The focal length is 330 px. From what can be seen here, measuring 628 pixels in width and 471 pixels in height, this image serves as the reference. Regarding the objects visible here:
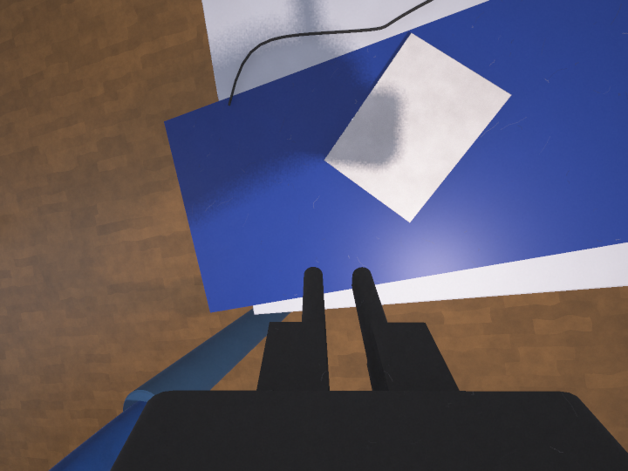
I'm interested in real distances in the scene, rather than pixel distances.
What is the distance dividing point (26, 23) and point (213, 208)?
6.965ft

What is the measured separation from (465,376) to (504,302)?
33.8cm

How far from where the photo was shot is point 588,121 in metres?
0.366

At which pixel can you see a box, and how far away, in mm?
(415, 126), 391 mm

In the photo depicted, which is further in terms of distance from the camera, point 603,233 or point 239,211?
point 239,211

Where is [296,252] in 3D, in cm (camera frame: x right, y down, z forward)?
(-2.4, 2.4, 46.9)

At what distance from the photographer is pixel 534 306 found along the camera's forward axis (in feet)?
4.004

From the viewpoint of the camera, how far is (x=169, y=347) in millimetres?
1670

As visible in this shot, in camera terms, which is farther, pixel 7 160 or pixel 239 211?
pixel 7 160

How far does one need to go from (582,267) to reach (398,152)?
25.2cm

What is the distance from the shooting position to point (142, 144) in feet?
5.257

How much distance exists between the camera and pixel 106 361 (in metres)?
1.787

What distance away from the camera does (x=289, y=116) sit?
454 mm

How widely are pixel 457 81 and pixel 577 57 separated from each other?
5.13 inches

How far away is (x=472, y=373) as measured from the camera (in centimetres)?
129.9

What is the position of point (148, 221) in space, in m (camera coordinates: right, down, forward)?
(-0.827, -0.072, 1.634)

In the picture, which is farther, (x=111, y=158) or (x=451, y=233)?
(x=111, y=158)

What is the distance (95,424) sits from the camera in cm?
185.1
